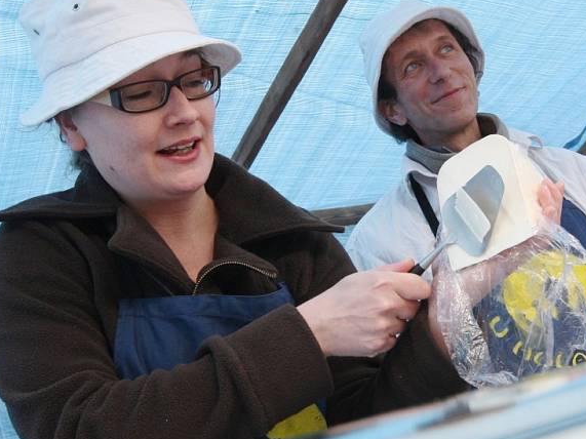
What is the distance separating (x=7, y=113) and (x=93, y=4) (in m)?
1.26

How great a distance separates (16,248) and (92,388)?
248 mm

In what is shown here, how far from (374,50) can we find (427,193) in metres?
0.43

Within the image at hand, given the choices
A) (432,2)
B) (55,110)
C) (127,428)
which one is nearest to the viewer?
(127,428)

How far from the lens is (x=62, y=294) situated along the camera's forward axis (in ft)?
4.32

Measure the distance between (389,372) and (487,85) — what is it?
226 centimetres

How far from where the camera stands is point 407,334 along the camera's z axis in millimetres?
1339

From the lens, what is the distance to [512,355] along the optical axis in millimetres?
1326

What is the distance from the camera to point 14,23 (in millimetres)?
2467

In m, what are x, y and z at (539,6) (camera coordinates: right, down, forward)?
(0.81, -0.70, 3.22)

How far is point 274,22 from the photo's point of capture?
2.84m

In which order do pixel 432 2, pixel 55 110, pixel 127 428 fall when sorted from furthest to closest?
pixel 432 2 > pixel 55 110 > pixel 127 428

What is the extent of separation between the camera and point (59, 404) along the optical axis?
1.23 m

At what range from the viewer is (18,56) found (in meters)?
2.52

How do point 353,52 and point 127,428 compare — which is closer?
point 127,428

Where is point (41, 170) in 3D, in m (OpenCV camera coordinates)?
(-0.71, -0.14, 2.80)

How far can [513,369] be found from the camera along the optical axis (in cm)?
133

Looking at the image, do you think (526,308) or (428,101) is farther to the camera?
(428,101)

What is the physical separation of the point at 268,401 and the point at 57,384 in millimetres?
263

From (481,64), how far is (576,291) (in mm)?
1507

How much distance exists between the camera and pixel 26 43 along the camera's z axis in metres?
2.52

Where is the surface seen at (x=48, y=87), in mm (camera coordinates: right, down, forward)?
(-354, -191, 1448)

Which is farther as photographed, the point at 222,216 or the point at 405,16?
the point at 405,16
